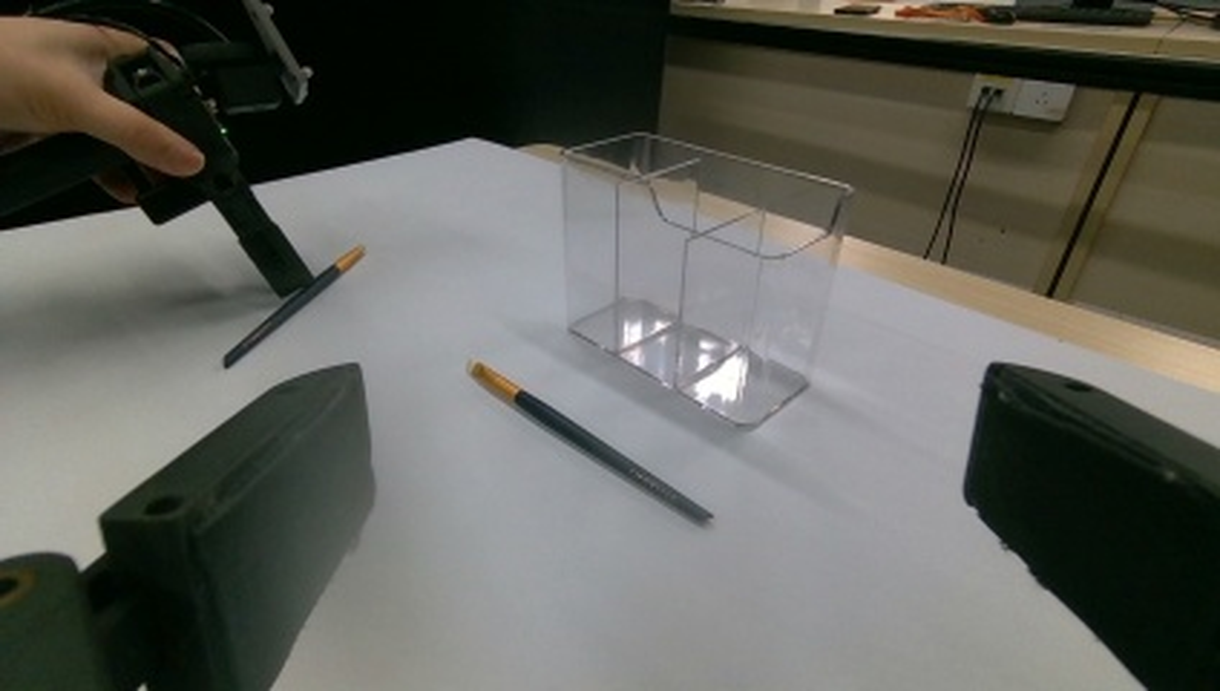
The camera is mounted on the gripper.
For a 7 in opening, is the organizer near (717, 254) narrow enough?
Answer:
yes
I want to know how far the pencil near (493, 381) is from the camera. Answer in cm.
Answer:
30.5 cm
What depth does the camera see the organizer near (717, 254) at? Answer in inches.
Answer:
10.0 in
